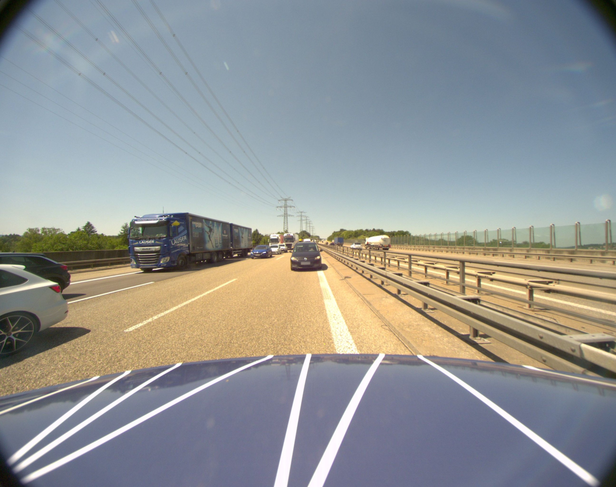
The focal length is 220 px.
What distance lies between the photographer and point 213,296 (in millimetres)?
7209

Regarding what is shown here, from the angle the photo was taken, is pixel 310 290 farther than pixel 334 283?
No

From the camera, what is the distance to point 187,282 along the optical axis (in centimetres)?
1023

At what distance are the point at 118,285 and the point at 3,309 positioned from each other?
778 centimetres

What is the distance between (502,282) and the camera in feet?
17.5

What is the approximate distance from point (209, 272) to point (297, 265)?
20.2 ft

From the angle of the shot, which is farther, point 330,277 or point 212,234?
point 212,234

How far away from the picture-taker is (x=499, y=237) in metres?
27.3

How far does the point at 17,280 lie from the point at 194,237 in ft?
42.8

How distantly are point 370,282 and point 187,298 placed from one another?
21.1 ft

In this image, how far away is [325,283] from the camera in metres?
9.06

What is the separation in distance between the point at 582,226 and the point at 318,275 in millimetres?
25382

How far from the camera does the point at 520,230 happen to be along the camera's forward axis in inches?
974

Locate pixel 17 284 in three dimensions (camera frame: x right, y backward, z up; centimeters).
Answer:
(-471, -349, -62)

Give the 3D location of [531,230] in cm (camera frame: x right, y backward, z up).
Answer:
(2389, -2320, 163)

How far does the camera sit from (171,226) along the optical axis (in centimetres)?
1345

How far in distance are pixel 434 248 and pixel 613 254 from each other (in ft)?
81.5

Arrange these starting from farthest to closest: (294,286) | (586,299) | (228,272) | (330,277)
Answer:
(228,272) → (330,277) → (294,286) → (586,299)

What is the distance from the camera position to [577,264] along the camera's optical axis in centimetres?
1809

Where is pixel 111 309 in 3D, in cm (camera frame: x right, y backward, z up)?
(-555, -606, -178)

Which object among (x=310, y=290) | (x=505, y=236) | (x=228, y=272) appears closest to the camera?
(x=310, y=290)

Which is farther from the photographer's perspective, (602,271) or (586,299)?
(602,271)

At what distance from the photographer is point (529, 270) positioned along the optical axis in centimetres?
1351
